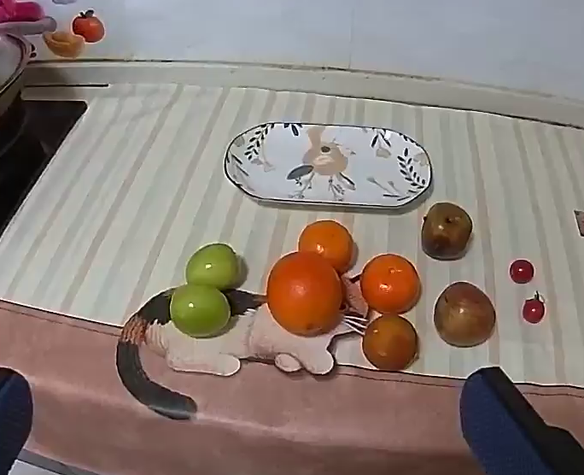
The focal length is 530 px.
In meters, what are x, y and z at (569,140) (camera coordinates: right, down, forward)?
(0.466, -0.155, 0.775)

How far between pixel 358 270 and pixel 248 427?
224mm

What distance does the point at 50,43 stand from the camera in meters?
0.832

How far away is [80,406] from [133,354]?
82 mm

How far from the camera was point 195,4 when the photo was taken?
0.752 meters

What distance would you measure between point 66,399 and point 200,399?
0.489 ft

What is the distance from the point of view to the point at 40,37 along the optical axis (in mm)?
822

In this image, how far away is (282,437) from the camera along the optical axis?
0.481m

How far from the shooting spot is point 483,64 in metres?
0.763

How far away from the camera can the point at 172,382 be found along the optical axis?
1.674 feet

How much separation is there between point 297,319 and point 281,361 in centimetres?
5.1

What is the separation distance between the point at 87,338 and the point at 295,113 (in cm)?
46.8

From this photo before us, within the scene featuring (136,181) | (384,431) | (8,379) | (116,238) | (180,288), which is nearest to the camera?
(8,379)

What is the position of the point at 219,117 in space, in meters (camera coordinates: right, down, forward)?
(-0.113, -0.188, 0.801)

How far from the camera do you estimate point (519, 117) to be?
80.9cm

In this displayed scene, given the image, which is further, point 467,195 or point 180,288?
point 467,195

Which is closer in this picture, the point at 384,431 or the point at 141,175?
the point at 384,431

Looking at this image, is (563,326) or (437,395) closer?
(437,395)

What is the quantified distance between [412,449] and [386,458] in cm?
2.8

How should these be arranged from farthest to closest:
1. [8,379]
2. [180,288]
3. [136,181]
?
[136,181], [180,288], [8,379]

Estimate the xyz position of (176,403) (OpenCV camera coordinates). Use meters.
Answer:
(-0.113, 0.167, 0.496)

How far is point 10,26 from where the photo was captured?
80.6 cm

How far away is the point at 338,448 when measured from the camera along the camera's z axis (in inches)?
18.84
